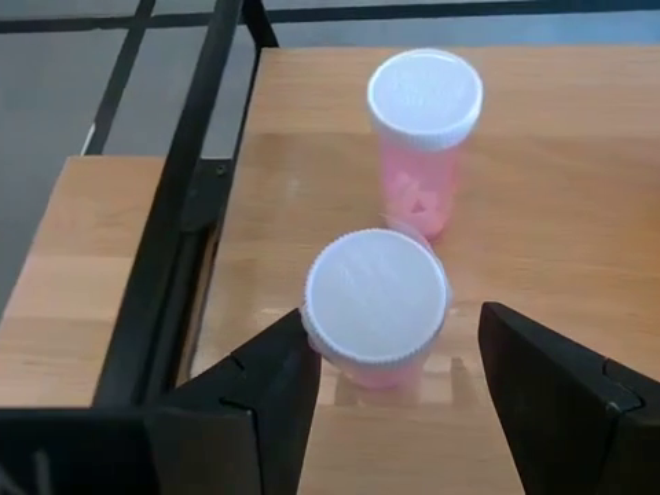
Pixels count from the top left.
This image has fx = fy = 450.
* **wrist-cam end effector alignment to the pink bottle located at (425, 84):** 0.006 meters right / 0.057 meters up.
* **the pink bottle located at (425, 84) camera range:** 0.108 meters.
